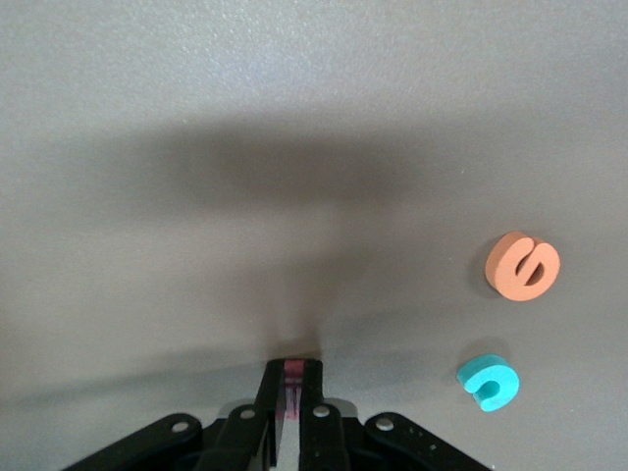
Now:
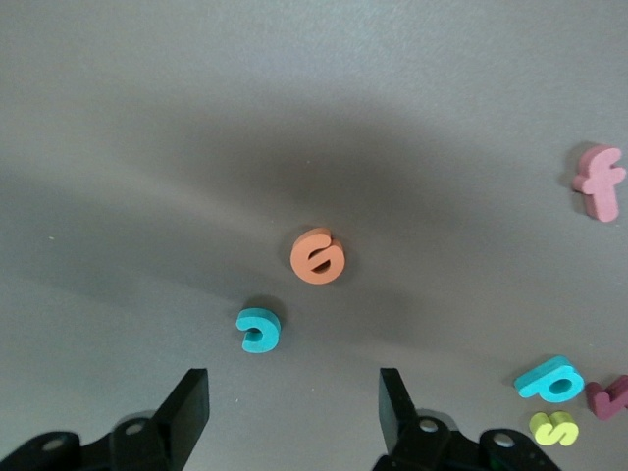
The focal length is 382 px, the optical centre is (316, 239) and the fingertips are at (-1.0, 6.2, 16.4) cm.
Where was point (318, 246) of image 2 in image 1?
[522, 255]
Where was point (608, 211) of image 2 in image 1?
out of view
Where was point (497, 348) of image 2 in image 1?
out of view
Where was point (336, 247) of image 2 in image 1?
[542, 245]
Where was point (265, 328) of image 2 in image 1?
[500, 376]
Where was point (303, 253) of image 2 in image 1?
[508, 271]
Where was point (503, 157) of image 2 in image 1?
out of view
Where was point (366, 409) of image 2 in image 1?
out of view
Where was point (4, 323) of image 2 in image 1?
out of view
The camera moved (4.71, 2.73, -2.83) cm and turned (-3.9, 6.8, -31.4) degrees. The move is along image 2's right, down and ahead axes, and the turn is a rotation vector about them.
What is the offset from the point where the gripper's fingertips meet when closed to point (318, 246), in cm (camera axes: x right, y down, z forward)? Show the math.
In image 1: (522, 255)
Lens distortion: small
Corrected for the turn = (522, 255) rotated by (3.9, -6.8, 31.4) degrees = (438, 317)
Shift in x = 438 - 318 = 120 px
Pixels from centre = 438 - 316 = 122 px
Depth = (focal length × move right - pixels from centre × move ahead) / shift = (382 × 4.71 - 122 × (-2.83)) / 120 = (1799.22 - (-345.26)) / 120 = 2144.48 / 120 = 17.9 cm
Right of the camera = (x - centre x) × depth / focal length = (318 - 316) × 17.9 / 382 = 0.1 cm
Down from the camera = (y - centre y) × depth / focal length = (246 - 239) × 17.9 / 382 = 0.3 cm
Offset = (right, down, depth) - fingertips = (0.1, 0.3, 17.9) - (-1.0, 6.2, 16.4) = (1.1, -5.9, 1.5) cm
If I closed now, would that point be between the fingertips? no
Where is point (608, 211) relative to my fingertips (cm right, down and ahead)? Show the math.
In image 1: out of view, so can't triangulate
Depth by eye ≈ 16.4 cm
Right of the camera ≈ 12.7 cm
Down from the camera ≈ -1.2 cm
Offset = (right, down, depth) - fingertips = (12.7, -1.2, 16.4) - (-1.0, 6.2, 16.4) = (13.7, -7.4, 0.0) cm
If I closed now, would that point be between the fingertips? no
